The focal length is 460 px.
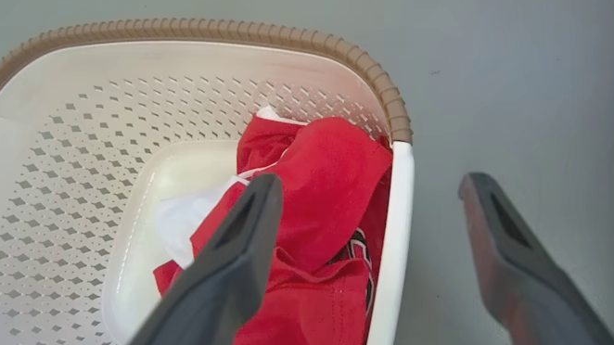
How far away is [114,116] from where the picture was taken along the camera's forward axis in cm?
34.4

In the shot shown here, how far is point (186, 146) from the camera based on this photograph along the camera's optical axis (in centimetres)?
37.5

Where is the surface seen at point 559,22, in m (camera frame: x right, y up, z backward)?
(0.196, 0.116, -0.328)

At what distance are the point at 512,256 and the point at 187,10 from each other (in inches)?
17.57

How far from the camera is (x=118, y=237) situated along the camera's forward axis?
1.321 ft

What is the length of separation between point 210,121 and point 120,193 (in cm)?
12.1

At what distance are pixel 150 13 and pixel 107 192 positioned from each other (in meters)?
0.197

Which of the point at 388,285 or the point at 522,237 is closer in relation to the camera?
the point at 522,237

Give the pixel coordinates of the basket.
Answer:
(179, 28)

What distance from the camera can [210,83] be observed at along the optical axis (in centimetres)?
30.0

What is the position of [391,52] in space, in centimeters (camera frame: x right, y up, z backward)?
(7.0, 10.0, -36.9)

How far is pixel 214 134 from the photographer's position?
35.6cm

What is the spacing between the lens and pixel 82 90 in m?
0.318

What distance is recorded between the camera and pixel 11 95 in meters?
0.311

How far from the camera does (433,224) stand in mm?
316

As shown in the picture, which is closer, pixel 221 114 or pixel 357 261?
pixel 357 261

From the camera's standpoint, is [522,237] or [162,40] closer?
[522,237]

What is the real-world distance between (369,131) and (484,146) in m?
0.109
